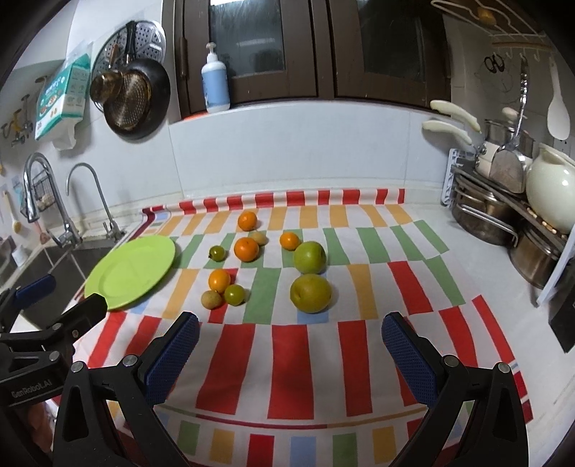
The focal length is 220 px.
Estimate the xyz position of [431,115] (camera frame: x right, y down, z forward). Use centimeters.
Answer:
(35.3, -33.0, 39.9)

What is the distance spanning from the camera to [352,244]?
387 mm

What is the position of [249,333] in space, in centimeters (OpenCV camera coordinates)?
(-4.9, 10.4, 25.0)

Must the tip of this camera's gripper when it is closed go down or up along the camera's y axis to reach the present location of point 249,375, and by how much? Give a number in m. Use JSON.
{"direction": "down", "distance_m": 0.100}

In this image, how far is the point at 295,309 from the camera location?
27.8 centimetres

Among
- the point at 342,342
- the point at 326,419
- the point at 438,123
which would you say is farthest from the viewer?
the point at 438,123

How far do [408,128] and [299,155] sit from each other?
282 millimetres

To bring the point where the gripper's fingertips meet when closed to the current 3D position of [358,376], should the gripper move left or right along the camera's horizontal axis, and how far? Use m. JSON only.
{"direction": "right", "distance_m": 0.069}

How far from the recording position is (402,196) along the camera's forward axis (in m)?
0.508

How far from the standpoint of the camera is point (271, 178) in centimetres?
51.9

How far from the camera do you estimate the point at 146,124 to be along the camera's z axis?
0.395m

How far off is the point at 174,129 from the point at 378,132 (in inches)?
19.51

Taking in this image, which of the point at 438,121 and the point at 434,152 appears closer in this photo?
the point at 438,121

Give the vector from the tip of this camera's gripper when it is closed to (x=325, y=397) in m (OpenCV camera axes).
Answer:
(0.033, 0.110, 0.050)

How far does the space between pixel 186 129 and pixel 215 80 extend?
0.455 feet

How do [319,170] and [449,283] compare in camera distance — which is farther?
[319,170]

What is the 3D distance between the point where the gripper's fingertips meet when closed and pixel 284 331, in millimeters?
138

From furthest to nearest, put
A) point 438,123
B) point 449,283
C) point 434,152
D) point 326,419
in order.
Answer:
point 434,152 → point 438,123 → point 449,283 → point 326,419

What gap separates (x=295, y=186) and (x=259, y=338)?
15.08 inches

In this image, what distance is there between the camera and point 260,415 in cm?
16.7

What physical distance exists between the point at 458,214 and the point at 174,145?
725 mm

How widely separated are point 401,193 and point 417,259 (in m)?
0.239

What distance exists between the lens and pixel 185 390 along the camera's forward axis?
0.184 meters

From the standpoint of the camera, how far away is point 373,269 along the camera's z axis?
0.330 m

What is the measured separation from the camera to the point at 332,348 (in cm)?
22.6

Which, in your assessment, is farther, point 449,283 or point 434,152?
point 434,152

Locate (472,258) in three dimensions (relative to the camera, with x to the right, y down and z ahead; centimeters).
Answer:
(35.9, 2.2, 32.9)
